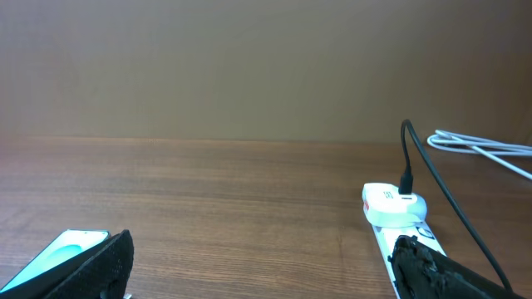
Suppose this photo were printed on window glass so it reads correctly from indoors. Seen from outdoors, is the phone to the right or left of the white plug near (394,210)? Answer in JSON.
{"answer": "right"}

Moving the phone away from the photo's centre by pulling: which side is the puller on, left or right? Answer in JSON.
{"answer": "left"}

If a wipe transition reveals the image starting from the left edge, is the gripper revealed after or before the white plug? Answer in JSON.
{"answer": "before"}

